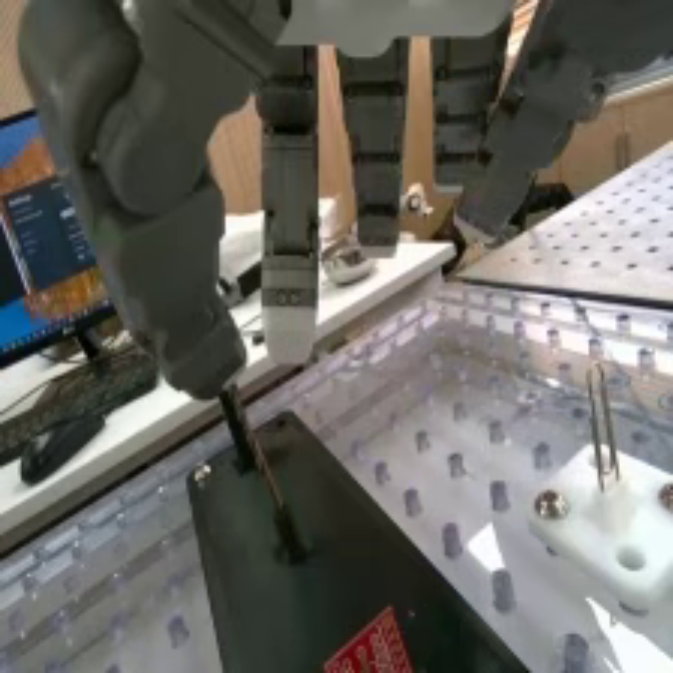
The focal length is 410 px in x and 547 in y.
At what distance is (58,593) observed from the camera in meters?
0.21

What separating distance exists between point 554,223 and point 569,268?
11.5cm

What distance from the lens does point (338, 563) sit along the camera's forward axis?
146mm

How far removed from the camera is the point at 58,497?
1.633 ft

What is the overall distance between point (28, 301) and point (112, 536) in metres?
0.73

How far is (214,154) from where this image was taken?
2.28 metres

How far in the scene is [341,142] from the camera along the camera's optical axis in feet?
8.48

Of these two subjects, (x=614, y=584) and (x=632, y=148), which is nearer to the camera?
(x=614, y=584)

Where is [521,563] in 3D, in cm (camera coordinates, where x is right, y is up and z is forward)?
(5.9, -5.6, 13.3)

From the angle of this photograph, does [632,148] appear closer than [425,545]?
No

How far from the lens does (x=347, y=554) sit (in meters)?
0.15

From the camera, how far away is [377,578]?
5.33 inches

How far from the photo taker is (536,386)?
0.21 m

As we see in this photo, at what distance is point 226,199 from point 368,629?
240.9 cm

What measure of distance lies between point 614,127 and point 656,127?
0.643ft

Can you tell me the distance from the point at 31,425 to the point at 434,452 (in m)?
0.72

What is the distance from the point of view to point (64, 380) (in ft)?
2.80

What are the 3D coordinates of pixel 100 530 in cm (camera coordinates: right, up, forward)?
(-14.1, -8.6, 23.9)

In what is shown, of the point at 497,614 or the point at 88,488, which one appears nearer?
the point at 497,614

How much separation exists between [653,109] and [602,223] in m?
2.45

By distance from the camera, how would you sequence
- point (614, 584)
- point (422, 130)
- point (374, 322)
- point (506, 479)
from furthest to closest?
1. point (422, 130)
2. point (374, 322)
3. point (506, 479)
4. point (614, 584)

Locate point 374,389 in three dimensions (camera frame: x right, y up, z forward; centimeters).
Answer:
(2.1, -2.6, 26.1)

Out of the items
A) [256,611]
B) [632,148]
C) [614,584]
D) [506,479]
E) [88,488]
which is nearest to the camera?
[614,584]
